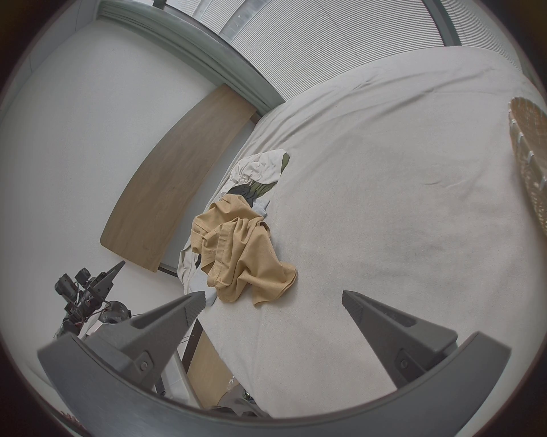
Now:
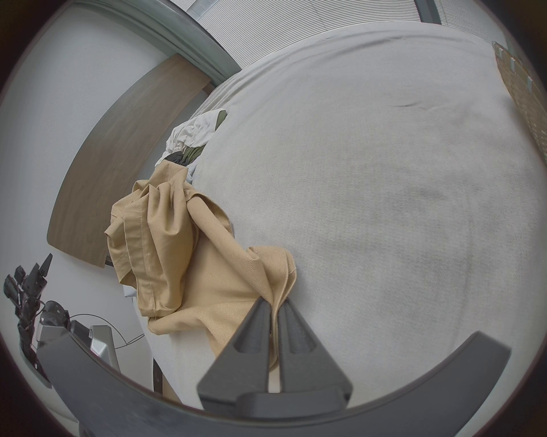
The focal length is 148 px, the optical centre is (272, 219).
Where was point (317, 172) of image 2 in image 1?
[375, 229]
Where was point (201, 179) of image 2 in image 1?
[278, 215]
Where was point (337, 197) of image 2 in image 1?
[386, 246]
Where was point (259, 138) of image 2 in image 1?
[330, 193]
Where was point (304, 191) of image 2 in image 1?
[367, 240]
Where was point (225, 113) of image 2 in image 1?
[288, 156]
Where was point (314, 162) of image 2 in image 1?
[373, 222]
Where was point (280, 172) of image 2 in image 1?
[351, 225]
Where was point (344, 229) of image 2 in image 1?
[389, 265]
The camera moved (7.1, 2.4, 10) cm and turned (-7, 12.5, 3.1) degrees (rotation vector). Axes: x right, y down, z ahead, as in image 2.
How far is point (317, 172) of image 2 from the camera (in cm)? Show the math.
Same point in image 1: (375, 229)
Lens distortion: too large to triangulate
Depth by eye ~ 12.6 cm
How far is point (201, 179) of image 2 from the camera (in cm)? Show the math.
Same point in image 1: (278, 215)
Lens distortion: too large to triangulate
Depth by eye ~ 26.7 cm
